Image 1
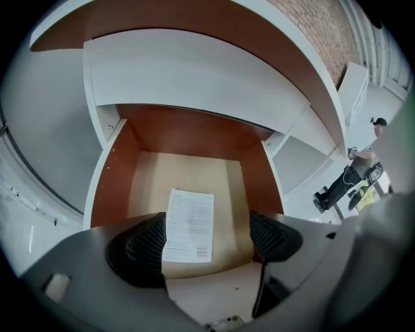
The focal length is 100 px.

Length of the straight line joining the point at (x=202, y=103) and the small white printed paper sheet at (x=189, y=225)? ~19.5 centimetres
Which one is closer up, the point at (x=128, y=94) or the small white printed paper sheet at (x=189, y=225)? That's the point at (x=128, y=94).
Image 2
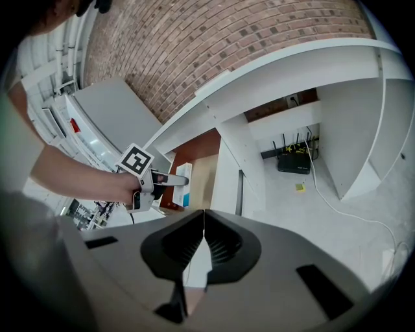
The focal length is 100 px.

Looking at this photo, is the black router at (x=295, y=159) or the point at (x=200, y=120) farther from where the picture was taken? Farther: the black router at (x=295, y=159)
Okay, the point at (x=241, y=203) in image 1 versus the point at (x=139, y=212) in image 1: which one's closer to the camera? Pretty sure it's the point at (x=139, y=212) in image 1.
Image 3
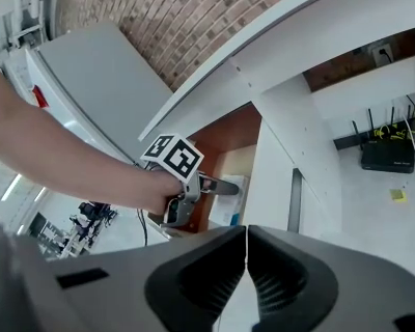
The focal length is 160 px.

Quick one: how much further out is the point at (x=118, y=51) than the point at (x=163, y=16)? It's 12.0 centimetres deeper.
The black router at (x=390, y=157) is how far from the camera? Somewhere near 39.9 centimetres.
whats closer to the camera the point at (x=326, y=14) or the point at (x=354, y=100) That's the point at (x=326, y=14).
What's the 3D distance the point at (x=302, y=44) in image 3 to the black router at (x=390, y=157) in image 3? Best guess: 74.3 centimetres.
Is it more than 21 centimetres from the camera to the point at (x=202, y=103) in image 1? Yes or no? No.
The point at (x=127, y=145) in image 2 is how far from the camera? Depth: 63.1 centimetres.
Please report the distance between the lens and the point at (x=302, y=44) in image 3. Somewhere near 14.5 centimetres.
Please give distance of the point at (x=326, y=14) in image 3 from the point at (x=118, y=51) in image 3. Close to 109.5 centimetres.
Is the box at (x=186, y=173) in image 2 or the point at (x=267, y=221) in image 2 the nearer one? It looks like the box at (x=186, y=173) in image 2 is nearer.
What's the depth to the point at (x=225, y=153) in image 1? 24.9 centimetres.
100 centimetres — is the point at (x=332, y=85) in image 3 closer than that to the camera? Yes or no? Yes.
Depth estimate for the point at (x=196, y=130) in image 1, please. 17.6 centimetres from the camera.
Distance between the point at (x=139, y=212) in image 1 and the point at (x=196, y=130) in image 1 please The distance is about 19.8 centimetres.
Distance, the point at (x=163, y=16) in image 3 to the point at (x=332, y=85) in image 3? Estimated: 94.6 centimetres.
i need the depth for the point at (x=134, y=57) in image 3 Depth: 85.4 centimetres.
